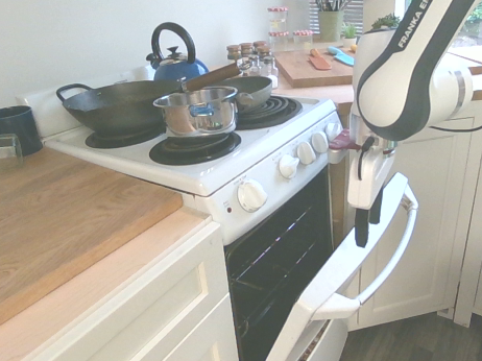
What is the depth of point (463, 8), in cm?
43.4
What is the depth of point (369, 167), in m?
0.596
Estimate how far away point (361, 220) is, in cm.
66.9
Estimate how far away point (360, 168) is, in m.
0.594
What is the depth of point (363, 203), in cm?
61.2
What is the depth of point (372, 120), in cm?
51.3
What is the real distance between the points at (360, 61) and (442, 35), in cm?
17.6
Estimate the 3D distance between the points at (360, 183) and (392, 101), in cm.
15.9
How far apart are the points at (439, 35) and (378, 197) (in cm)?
37.1
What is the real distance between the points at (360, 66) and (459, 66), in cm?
13.7
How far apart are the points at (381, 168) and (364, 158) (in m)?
0.076
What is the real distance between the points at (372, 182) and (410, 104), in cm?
17.2
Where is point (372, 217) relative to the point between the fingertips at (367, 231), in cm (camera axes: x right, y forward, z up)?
1.6, 3.3, 1.8
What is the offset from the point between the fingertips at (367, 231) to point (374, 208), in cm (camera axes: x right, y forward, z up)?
1.7, 2.6, 3.7
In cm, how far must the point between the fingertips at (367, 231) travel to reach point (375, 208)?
4.8
